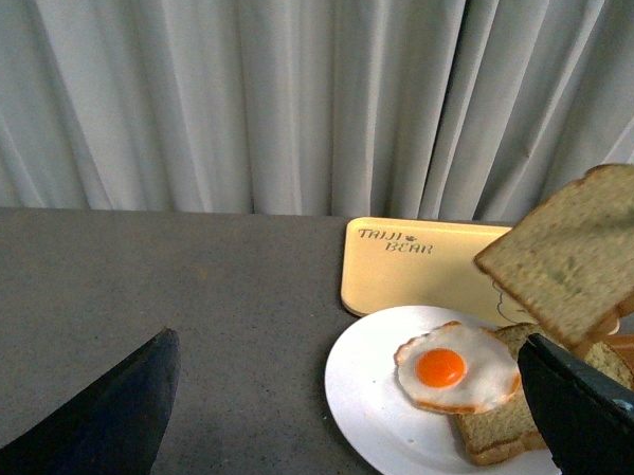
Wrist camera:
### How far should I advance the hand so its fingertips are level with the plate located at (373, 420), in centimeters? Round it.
16

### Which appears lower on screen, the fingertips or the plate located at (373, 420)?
the plate located at (373, 420)

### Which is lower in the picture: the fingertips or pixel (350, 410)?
pixel (350, 410)

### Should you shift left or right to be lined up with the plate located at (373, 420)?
right

